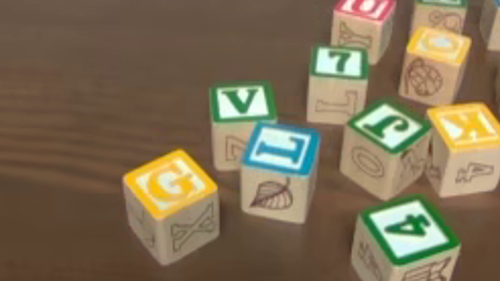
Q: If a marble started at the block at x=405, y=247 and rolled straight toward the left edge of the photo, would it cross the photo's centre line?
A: yes
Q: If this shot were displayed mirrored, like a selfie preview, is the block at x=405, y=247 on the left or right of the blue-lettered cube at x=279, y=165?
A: left
